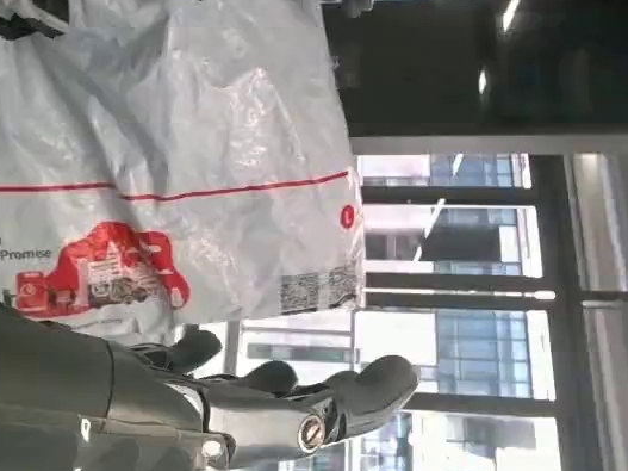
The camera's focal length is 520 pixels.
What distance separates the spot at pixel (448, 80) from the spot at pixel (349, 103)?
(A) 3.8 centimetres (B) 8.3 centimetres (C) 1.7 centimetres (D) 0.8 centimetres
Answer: B
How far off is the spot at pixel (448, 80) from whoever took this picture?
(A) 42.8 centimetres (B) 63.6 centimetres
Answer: A
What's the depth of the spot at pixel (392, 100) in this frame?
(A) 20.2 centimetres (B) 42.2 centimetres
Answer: B
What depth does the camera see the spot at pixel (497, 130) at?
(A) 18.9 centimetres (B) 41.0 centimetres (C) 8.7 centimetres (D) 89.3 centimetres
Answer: B
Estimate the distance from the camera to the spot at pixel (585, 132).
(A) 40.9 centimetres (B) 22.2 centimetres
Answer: A
